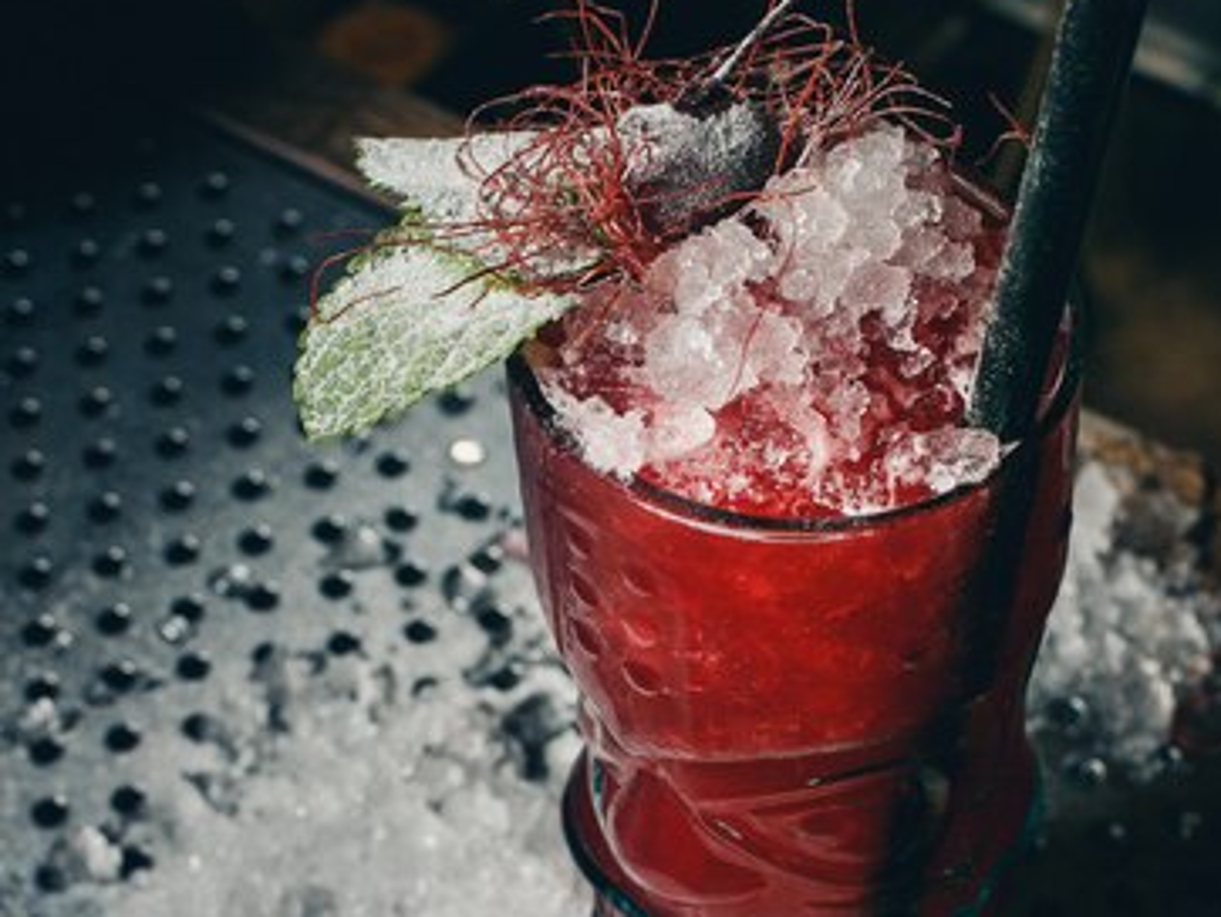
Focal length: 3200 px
[request] The tall glass is how far from the camera?
[reply] ~539 millimetres.
[request] Give me the range from the camera to the mint sprig near (413, 294).
[reply] ~511 millimetres.
[request] What's the camera depth reading for the glass rim?
[reply] ~487 millimetres.
[request] Depth comparison between point (780, 278) and point (298, 699): which is farther?
[reply] Point (298, 699).
[request] Has point (382, 797) got more than 2000 millimetres of space between it and the camera? Return a boolean.
[reply] False
[request] camera to point (1178, 851) distance pls
[reply] ~683 millimetres.
